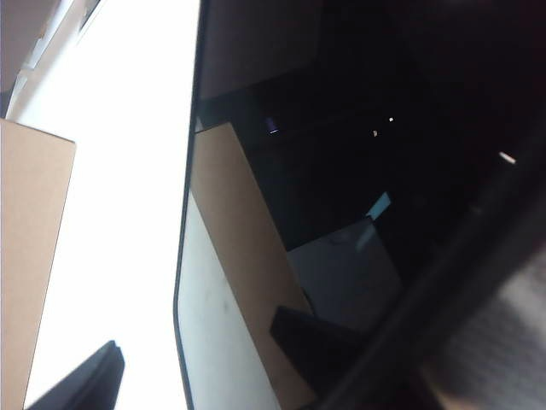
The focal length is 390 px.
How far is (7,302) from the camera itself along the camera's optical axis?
12.32 inches

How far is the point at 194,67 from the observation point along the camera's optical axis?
0.741ft

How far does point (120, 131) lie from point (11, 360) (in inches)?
7.87

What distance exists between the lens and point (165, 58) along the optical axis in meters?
0.261

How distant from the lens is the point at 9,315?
31.2 centimetres

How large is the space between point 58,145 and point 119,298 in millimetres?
223

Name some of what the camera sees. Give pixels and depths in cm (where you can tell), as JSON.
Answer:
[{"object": "flat black glossy phone", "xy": [341, 171]}, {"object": "bright white table", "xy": [120, 171], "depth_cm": 27.1}]

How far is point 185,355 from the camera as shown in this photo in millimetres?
165

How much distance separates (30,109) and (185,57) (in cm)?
49.3

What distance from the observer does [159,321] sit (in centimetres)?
18.7

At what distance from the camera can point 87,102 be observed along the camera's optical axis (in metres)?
0.376

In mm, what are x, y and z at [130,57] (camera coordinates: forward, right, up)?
(313, -118, 117)

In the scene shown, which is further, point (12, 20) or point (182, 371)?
point (12, 20)

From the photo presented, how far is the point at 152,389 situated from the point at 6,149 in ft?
0.908

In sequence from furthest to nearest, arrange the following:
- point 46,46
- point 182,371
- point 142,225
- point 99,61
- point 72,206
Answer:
point 46,46, point 99,61, point 72,206, point 142,225, point 182,371

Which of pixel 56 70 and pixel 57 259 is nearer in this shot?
pixel 57 259

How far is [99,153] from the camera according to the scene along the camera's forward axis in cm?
31.3

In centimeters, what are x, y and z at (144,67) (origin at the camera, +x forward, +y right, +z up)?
(28.7, -9.8, 10.0)
